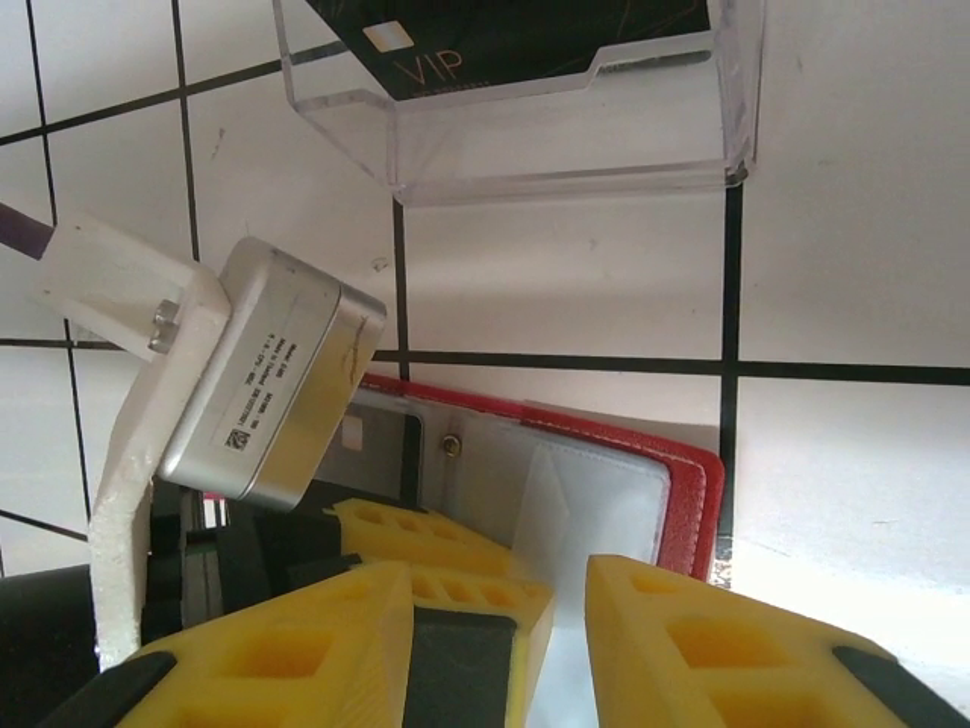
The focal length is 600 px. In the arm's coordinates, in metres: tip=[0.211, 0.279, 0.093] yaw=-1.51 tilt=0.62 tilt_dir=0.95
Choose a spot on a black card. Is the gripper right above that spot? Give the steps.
Black card: at (500, 31)
Spot straight below the gripper: (637, 472)
Gap right in the image ≈ -0.025 m
Gap up in the image ≈ 0.111 m
Image right, in the arm's axes = (cos(yaw), sin(yaw)) = (cos(-1.51), sin(-1.51)) = (0.061, -0.998)
Image up, in the arm's axes = (-sin(yaw), cos(yaw)) = (0.998, 0.061)
Move = gap right × image right + gap up × image up = -0.025 × (0.061, -0.998) + 0.111 × (0.998, 0.061) = (0.109, 0.032) m
Goal = tip + move = (0.211, 0.279) + (0.109, 0.032) = (0.320, 0.311) m
Length of the move = √(0.109² + 0.032²) = 0.114 m
Lined up (within 0.02 m)? 0.114 ≥ 0.02, so no
